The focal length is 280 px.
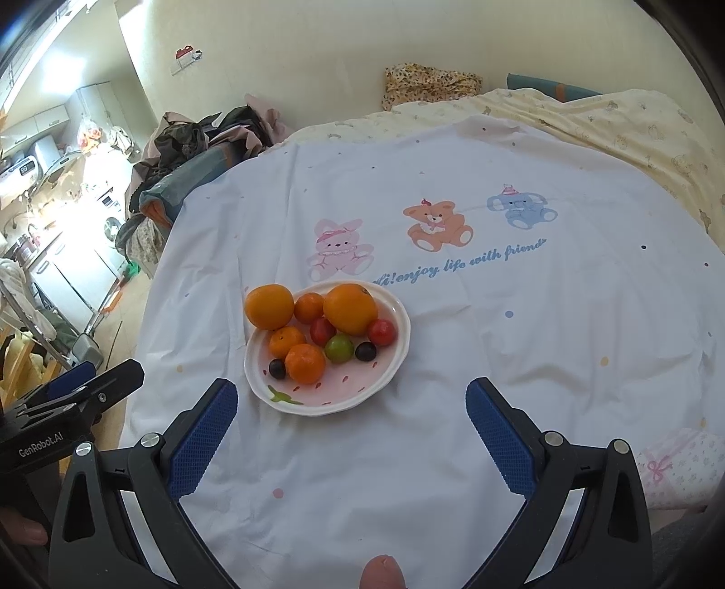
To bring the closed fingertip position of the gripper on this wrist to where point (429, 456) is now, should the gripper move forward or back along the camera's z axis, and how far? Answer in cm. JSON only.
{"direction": "forward", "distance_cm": 7.7}

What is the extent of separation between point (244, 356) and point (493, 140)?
78.7 centimetres

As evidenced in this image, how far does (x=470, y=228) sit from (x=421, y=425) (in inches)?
12.10

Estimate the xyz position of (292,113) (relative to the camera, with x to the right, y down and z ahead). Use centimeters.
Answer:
(-33.4, -106.1, 130.0)

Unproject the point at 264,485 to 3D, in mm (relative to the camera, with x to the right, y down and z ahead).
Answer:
(-84, 178, 219)

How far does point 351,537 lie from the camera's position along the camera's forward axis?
166mm

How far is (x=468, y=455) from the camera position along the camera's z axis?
0.19m

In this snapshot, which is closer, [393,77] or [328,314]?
[328,314]

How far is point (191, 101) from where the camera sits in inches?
44.50

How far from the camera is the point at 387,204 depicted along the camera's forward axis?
1.645 feet

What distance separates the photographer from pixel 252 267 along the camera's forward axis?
18.29 inches

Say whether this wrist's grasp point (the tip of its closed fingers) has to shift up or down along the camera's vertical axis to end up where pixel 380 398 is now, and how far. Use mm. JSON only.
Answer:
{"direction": "down", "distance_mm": 59}

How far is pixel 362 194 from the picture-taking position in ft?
1.80

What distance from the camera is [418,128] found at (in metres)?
0.81

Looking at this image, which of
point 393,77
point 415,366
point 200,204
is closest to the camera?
point 415,366

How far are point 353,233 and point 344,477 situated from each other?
0.38m

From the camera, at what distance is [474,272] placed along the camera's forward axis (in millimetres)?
340

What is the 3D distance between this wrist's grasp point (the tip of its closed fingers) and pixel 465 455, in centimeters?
14.7

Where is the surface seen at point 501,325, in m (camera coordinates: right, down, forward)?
(0.166, 0.027, 0.277)

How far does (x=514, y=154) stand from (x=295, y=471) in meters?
0.77

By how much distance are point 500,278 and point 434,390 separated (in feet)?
0.57

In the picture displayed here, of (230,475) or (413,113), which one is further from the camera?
(413,113)

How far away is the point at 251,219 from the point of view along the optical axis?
575mm

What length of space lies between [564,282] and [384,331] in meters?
0.24

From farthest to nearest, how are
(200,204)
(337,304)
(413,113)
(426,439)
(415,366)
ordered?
(413,113) > (200,204) > (337,304) > (415,366) > (426,439)

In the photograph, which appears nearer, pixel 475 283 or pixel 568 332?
pixel 568 332

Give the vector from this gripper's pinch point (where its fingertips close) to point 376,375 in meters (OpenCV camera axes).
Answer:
(0.025, 0.041, 0.154)
